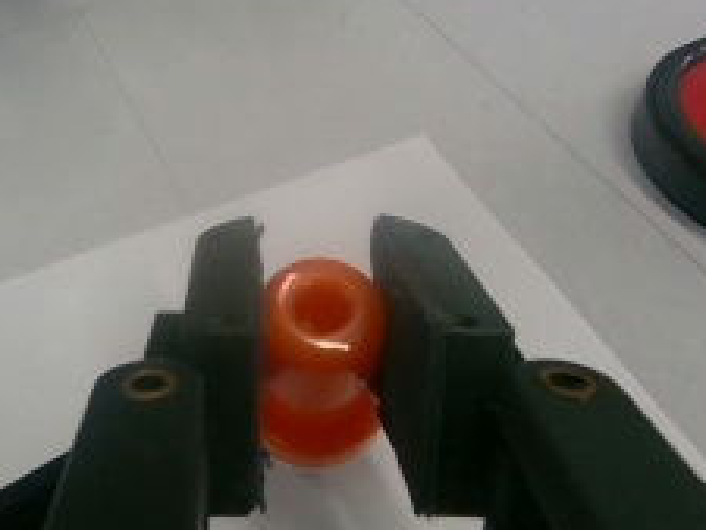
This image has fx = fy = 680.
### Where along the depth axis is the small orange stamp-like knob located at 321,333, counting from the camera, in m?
0.084 metres

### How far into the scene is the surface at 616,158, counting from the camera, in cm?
17.7 centimetres

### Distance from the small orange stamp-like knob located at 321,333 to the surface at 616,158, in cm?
12.0 centimetres

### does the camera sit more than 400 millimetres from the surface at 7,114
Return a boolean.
false

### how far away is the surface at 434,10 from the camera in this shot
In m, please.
0.211 metres

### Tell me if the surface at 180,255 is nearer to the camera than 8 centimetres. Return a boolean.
false

